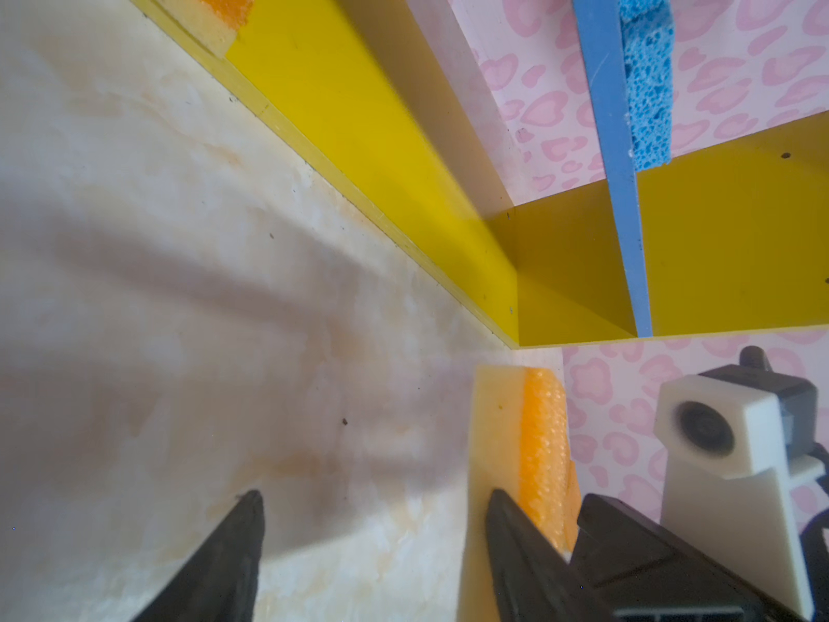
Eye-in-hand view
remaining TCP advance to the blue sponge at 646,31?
0.089 m

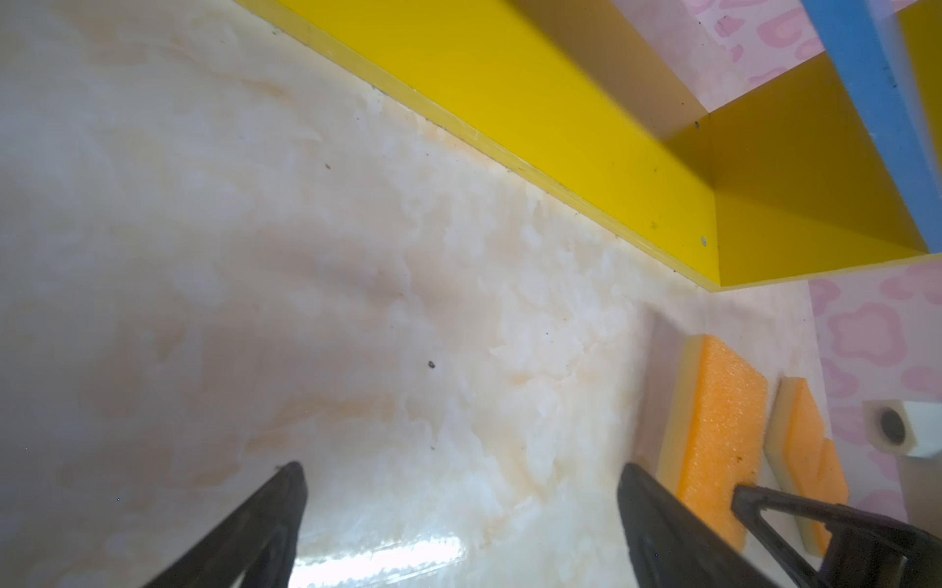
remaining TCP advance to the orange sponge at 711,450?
0.083 m

